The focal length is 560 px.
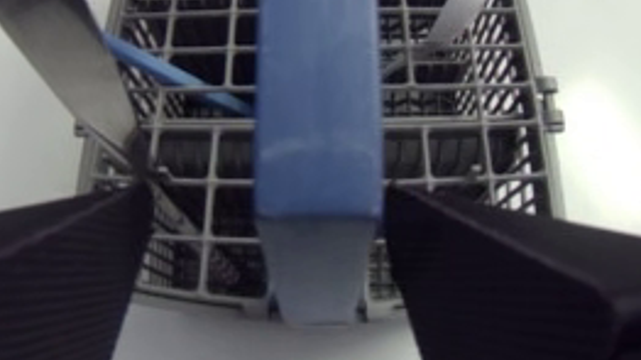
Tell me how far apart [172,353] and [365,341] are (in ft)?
0.306

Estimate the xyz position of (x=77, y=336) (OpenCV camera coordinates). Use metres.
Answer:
(-0.034, 0.025, 0.074)

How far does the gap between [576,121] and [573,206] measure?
0.050 meters

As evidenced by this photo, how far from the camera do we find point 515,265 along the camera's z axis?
0.212ft

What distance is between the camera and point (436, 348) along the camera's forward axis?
0.291 ft

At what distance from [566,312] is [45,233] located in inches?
2.42

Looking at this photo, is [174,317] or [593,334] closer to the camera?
[593,334]

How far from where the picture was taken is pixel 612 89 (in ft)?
0.984

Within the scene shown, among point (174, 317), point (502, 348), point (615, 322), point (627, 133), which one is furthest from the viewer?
point (627, 133)

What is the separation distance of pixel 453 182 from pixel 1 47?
0.974 feet

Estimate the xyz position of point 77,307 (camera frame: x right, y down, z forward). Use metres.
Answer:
(-0.034, 0.020, 0.074)

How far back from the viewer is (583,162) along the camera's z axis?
287 mm

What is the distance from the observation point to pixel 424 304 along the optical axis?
0.301 ft

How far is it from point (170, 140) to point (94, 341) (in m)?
0.098

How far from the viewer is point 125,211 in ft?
0.302

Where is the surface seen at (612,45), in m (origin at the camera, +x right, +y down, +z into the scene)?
(0.186, -0.074, 0.309)

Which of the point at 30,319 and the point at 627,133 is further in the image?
the point at 627,133

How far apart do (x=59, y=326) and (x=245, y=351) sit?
203 mm

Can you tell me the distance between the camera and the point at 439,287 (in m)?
0.085

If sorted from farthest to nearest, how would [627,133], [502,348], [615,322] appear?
[627,133]
[502,348]
[615,322]

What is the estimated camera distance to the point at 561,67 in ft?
0.999

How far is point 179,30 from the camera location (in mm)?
198

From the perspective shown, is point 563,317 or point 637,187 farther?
point 637,187
